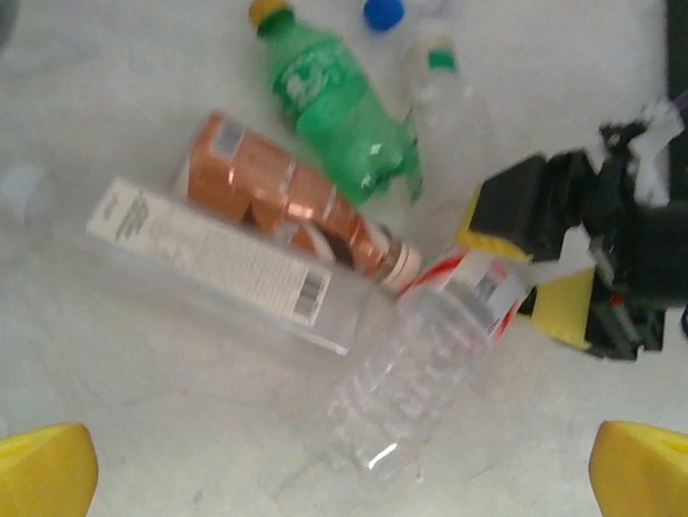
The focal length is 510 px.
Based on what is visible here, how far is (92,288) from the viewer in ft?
0.964

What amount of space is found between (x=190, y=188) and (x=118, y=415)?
0.132 metres

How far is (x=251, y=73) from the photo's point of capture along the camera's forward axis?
380mm

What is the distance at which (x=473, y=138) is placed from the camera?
0.434 m

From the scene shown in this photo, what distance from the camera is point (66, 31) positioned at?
34.1 centimetres

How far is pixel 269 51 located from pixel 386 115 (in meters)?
0.096

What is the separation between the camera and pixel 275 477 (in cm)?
29.4

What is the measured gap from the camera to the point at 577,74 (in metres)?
0.510

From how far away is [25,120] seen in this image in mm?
313

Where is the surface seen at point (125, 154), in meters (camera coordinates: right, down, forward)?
(-0.142, -0.068, 0.327)

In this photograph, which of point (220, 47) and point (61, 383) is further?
point (220, 47)

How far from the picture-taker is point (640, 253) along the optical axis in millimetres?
261

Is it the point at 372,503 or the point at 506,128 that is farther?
the point at 506,128

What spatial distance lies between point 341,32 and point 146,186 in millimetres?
239

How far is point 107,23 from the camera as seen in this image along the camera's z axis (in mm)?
354

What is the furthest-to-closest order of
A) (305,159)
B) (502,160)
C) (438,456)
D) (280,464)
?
(502,160) → (305,159) → (438,456) → (280,464)

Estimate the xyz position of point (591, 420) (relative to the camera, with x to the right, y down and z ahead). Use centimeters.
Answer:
(18.7, 12.2, 38.1)

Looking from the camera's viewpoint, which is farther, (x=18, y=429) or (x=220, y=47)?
(x=220, y=47)

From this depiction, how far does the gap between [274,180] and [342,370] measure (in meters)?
0.130

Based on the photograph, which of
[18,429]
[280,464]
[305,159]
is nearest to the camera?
[18,429]

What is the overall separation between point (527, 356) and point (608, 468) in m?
0.307

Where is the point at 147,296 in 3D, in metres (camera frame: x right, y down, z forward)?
(-0.118, 0.023, 0.303)

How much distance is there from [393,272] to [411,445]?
10.8 centimetres
